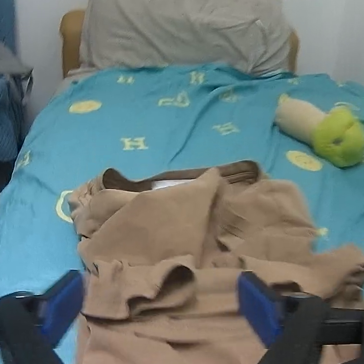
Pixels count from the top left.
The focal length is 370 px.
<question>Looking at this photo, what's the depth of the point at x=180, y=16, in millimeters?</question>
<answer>The camera is 1037 millimeters from the point at x=180, y=16.</answer>
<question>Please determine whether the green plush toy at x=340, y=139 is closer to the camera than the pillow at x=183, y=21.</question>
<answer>Yep</answer>
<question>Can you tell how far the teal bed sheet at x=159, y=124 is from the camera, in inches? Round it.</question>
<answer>Estimated at 27 inches.</answer>
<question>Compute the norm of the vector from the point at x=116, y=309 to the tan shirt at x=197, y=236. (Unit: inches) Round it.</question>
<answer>Straight line: 4 inches.</answer>
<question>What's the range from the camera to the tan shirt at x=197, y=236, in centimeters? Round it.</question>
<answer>Approximately 33 centimeters.</answer>
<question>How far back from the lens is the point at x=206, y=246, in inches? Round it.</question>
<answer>14 inches, roughly.</answer>
